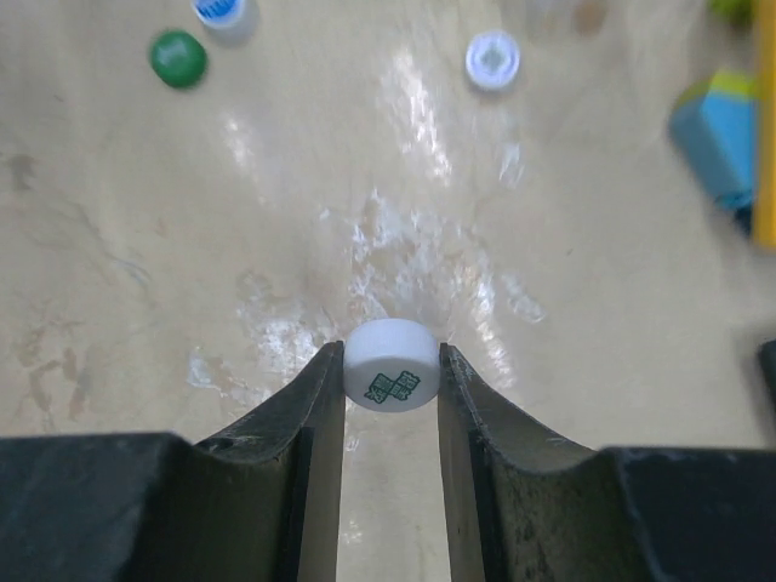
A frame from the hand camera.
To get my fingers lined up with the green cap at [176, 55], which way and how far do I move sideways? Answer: Left: 121 mm
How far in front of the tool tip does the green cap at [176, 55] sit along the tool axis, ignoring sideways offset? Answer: 188 mm
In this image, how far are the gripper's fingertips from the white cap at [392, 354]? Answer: 23 mm
